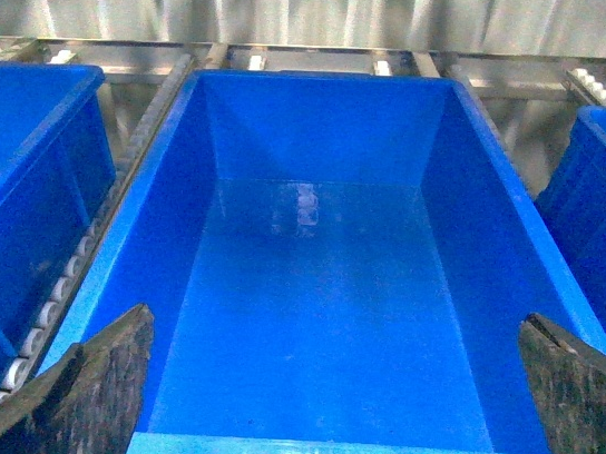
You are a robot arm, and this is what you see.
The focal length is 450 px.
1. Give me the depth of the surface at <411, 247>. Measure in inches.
23.6 in
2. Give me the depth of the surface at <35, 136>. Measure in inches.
17.5 in
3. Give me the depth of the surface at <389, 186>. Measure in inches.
27.6 in
